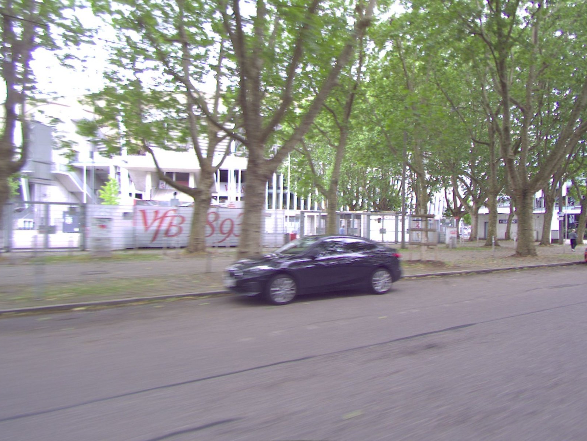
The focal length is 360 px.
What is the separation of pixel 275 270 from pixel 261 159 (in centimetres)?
458

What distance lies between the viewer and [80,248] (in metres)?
18.5

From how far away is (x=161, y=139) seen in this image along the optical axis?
17.8 m

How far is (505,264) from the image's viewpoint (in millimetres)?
15012

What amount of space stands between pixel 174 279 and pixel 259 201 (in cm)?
335

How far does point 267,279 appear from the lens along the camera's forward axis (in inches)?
291

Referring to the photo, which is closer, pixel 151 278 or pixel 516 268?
pixel 151 278

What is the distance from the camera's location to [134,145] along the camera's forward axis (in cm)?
2162

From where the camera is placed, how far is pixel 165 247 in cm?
1960

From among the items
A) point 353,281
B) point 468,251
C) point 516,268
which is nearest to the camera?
point 353,281

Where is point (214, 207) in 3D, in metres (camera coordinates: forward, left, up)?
(24.11, 5.20, 0.85)

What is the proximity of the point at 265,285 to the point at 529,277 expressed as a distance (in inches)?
350

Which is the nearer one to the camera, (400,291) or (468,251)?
(400,291)

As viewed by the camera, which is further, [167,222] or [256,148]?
[167,222]

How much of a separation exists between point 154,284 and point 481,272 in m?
10.9

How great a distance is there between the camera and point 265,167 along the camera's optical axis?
36.9 feet

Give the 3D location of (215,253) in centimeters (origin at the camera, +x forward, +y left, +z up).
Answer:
(1668, 360, -146)

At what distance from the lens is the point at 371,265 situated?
8.58 metres

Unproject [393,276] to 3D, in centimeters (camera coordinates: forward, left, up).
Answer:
(884, -247, -132)

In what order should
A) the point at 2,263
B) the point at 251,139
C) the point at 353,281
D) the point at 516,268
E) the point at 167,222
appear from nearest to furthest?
the point at 353,281
the point at 251,139
the point at 2,263
the point at 516,268
the point at 167,222

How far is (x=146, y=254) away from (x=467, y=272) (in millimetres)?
12979

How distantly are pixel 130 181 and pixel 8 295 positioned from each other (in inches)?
2933

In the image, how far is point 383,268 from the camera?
348 inches
